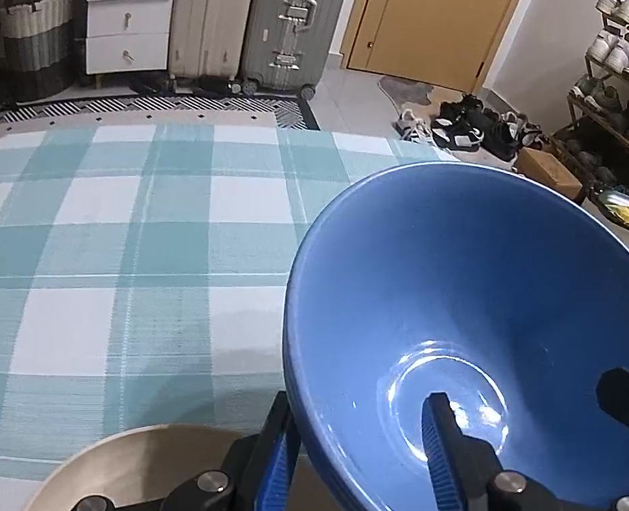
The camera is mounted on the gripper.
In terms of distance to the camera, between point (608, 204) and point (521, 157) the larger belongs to point (521, 157).
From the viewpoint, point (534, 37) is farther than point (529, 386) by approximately 200.3cm.
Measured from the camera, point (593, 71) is 160.6cm away.
